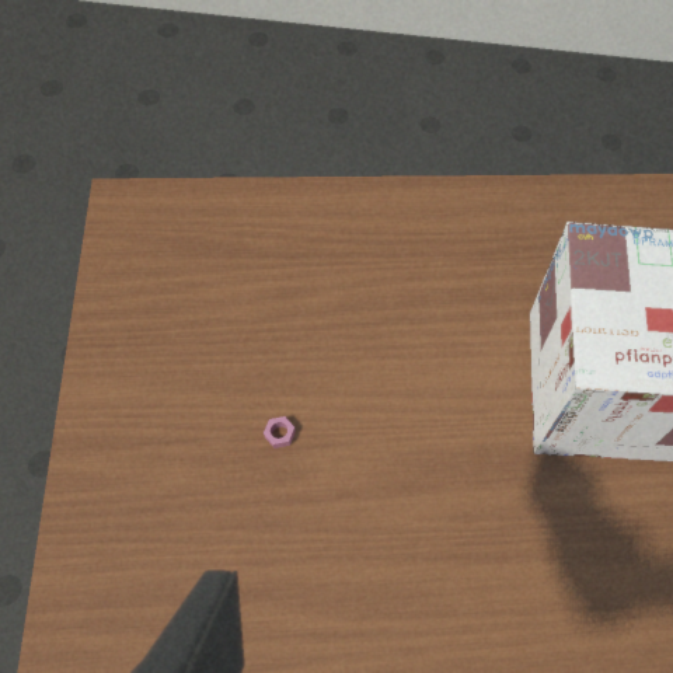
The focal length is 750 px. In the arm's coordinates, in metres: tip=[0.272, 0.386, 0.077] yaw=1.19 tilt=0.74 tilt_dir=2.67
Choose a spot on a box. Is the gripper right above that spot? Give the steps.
Box: at (662, 345)
Going straight down, the gripper lands at: (437, 664)
Gap right in the picture ≈ 0.063 m
Gap up in the picture ≈ 0.089 m
Picture right, in the arm's axes = (cos(yaw), sin(yaw)) = (cos(1.19), sin(1.19)) = (0.372, 0.928)
Picture up, in the arm's axes = (-sin(yaw), cos(yaw)) = (-0.928, 0.372)
Move = gap right × picture right + gap up × picture up = 0.063 × (0.372, 0.928) + 0.089 × (-0.928, 0.372) = (-0.059, 0.092) m
New position = tip + move = (0.272, 0.386) + (-0.059, 0.092) = (0.213, 0.478) m
Length of the move = √((-0.059)² + 0.092²) = 0.109 m
Lined up (within 0.02 m)? 0.109 ≥ 0.02, so no
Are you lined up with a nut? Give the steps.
Nut: at (274, 426)
Going straight down, the gripper lands at: (437, 664)
Gap right in the picture ≈ -0.062 m
Gap up in the picture ≈ 0.079 m
Picture right, in the arm's axes = (cos(yaw), sin(yaw)) = (cos(1.19), sin(1.19)) = (0.372, 0.928)
Picture up, in the arm's axes = (-sin(yaw), cos(yaw)) = (-0.928, 0.372)
Move = gap right × picture right + gap up × picture up = -0.062 × (0.372, 0.928) + 0.079 × (-0.928, 0.372) = (-0.096, -0.028) m
New position = tip + move = (0.272, 0.386) + (-0.096, -0.028) = (0.176, 0.358) m
Length of the move = √((-0.096)² + (-0.028)²) = 0.100 m
Lined up (within 0.02 m)? 0.100 ≥ 0.02, so no
